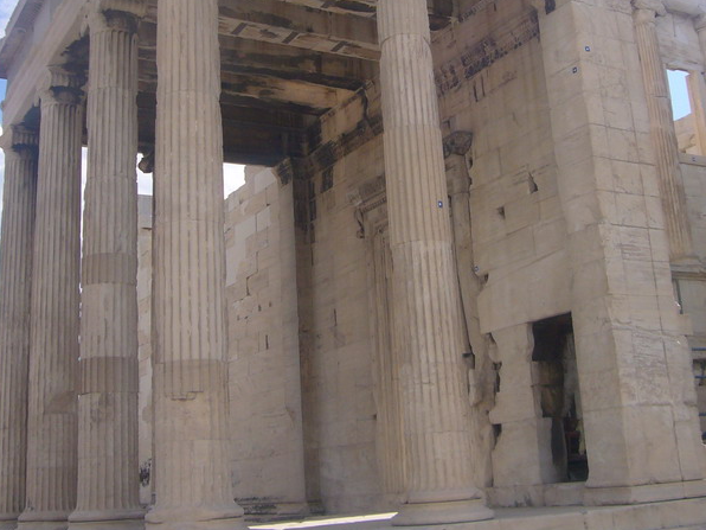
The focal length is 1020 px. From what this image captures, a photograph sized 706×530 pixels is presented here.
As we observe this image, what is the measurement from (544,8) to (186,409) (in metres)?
7.94

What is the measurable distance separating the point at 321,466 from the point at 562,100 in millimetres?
9260

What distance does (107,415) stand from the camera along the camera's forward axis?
1313 cm

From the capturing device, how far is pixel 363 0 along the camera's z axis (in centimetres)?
1626

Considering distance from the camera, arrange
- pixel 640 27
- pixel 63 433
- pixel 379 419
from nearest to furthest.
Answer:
pixel 63 433
pixel 379 419
pixel 640 27

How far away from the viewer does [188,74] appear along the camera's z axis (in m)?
11.3

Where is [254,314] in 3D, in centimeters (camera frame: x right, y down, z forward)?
(-219, 109, 2278)

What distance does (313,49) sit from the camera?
18.1 metres

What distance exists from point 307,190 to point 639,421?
408 inches

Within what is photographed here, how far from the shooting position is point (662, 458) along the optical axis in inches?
500

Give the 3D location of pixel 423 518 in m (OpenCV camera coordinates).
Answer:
(0.75, 2.69, 11.00)

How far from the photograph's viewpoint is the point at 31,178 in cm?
1855

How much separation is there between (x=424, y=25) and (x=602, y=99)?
2838mm

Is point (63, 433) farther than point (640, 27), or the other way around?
point (640, 27)

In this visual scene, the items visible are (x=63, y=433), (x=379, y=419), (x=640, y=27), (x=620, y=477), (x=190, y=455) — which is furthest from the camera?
(x=640, y=27)

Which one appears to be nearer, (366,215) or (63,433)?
(63,433)

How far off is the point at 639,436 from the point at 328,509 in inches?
335

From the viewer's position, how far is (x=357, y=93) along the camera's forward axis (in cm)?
1962

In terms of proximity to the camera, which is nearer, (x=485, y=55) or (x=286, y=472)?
(x=485, y=55)

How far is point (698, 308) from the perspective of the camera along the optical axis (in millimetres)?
19564

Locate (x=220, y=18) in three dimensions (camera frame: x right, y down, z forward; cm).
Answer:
(-217, -404, 1650)

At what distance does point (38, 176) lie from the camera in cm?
1702

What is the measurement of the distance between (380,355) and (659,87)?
10.0m
